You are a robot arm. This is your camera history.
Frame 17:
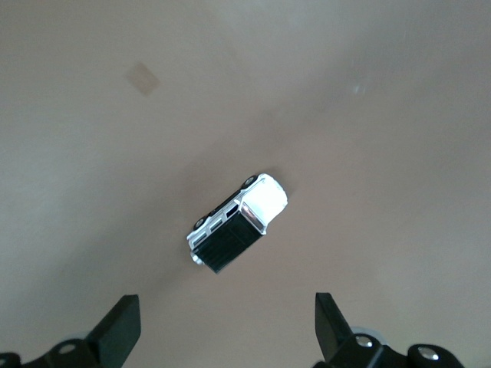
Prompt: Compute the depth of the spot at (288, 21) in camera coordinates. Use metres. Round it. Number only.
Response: 0.32

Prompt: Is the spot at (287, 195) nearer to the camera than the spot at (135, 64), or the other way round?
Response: spot at (135, 64)

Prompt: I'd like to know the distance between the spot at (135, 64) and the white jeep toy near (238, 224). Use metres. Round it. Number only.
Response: 0.20

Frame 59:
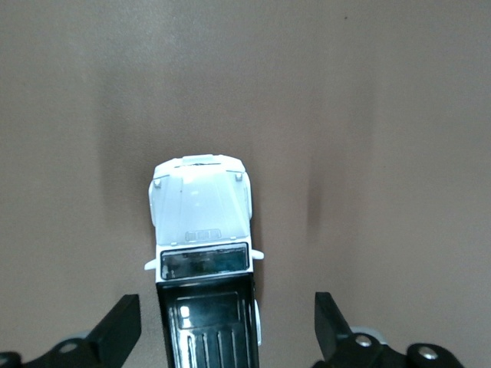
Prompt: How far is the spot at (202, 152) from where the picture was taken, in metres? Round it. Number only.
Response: 0.17

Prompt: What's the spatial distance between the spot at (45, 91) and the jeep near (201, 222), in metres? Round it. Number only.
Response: 0.11

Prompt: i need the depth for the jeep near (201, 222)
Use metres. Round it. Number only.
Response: 0.14

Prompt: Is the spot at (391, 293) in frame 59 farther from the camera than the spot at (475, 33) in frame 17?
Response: Nope

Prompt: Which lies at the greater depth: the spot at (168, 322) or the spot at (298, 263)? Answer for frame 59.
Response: spot at (298, 263)

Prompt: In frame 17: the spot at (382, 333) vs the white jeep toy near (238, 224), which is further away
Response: spot at (382, 333)

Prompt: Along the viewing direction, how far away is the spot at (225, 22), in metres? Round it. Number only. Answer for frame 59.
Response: 0.16

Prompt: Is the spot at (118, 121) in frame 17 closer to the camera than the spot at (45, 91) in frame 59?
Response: Nope

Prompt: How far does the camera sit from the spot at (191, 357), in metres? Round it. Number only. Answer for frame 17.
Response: 0.43

